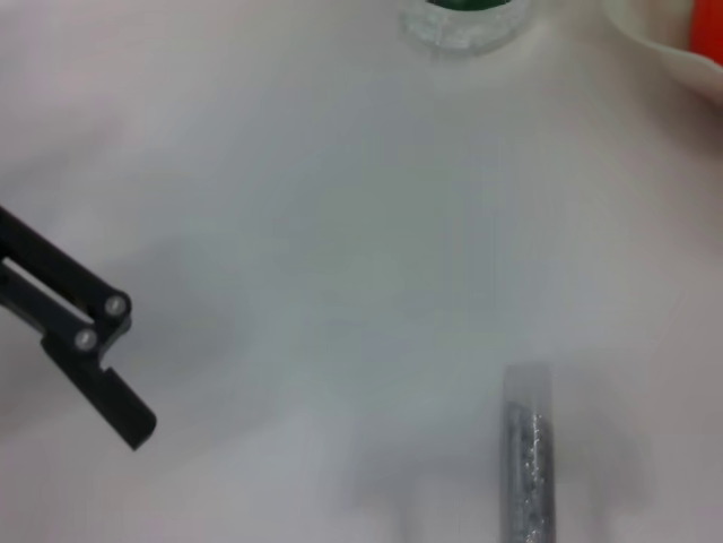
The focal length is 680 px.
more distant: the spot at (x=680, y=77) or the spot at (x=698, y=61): the spot at (x=680, y=77)
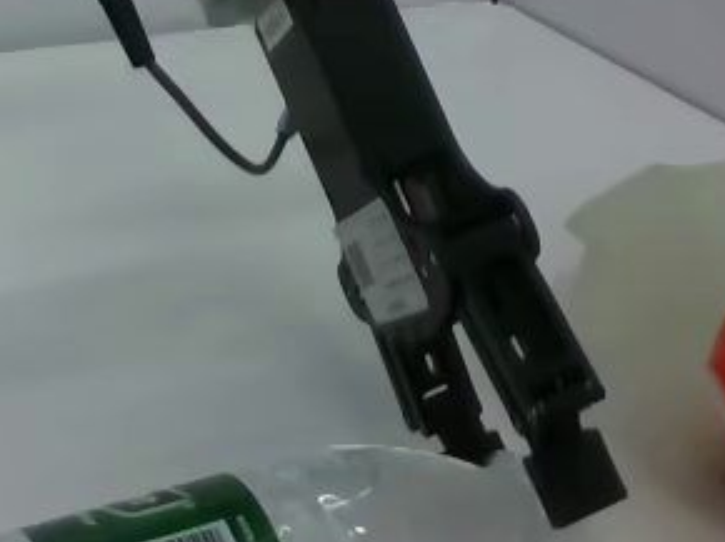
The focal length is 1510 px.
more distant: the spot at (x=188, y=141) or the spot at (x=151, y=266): the spot at (x=188, y=141)
